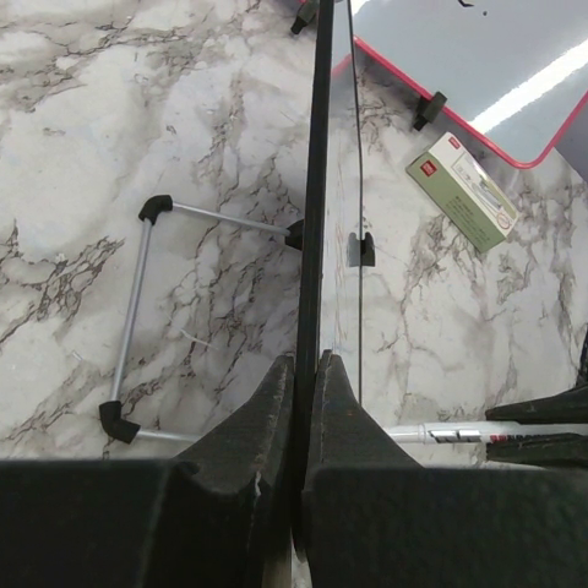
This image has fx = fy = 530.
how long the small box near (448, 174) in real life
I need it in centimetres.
roughly 10.7 centimetres
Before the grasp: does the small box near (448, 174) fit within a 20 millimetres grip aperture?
no
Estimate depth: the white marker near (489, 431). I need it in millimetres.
roughly 250 millimetres
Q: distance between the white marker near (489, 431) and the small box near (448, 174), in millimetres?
roughly 298 millimetres
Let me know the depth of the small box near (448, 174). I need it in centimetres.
roughly 48.8 centimetres
